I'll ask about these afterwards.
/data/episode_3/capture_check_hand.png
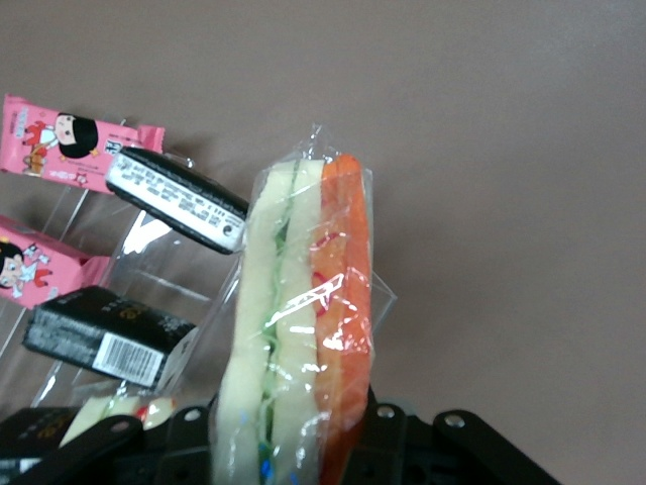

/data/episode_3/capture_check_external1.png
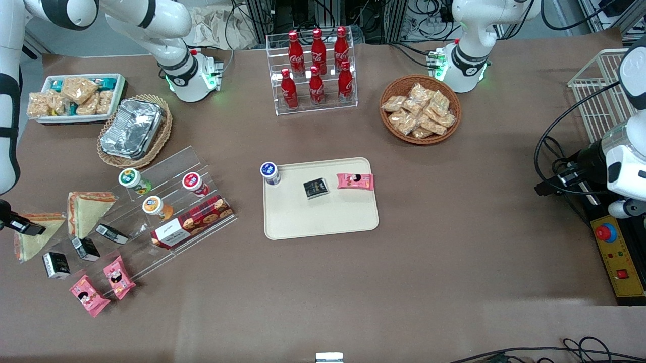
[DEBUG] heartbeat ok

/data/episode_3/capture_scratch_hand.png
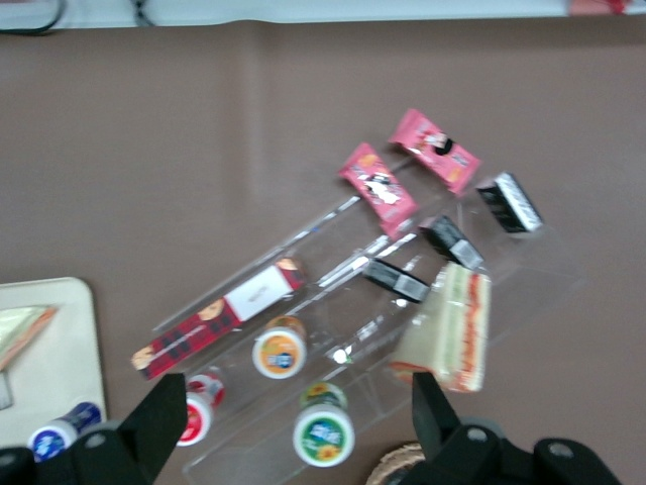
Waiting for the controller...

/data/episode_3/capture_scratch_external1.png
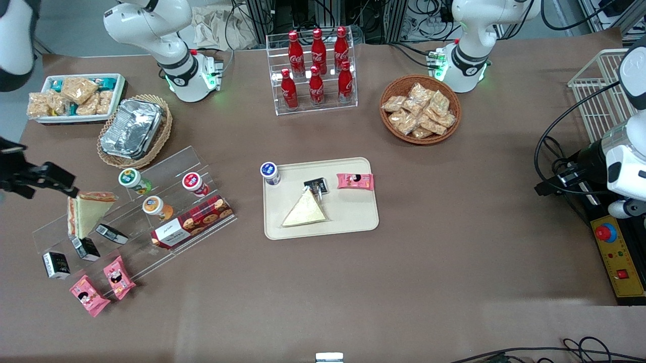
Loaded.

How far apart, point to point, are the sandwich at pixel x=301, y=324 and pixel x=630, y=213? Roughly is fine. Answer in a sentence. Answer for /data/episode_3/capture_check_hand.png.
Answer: The real-world distance between the sandwich at pixel x=301, y=324 and pixel x=630, y=213 is approximately 36 cm.
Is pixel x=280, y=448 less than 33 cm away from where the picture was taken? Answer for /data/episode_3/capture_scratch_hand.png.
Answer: No.
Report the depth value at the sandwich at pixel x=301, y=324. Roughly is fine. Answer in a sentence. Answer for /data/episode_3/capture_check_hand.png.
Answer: The distance from the camera to the sandwich at pixel x=301, y=324 is 12 cm.
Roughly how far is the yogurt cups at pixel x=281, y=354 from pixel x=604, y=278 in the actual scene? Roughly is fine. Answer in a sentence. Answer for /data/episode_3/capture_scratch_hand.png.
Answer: The yogurt cups at pixel x=281, y=354 and pixel x=604, y=278 are 52 cm apart.
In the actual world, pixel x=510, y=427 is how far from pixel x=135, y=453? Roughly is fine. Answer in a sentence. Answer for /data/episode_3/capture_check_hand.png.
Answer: The actual distance between pixel x=510, y=427 and pixel x=135, y=453 is close to 36 cm.
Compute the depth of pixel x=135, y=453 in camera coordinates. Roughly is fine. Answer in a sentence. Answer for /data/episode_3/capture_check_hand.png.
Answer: The depth of pixel x=135, y=453 is 10 cm.
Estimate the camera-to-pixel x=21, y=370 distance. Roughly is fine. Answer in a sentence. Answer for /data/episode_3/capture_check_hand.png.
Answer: Along the camera's viewing axis, pixel x=21, y=370 is 35 cm out.
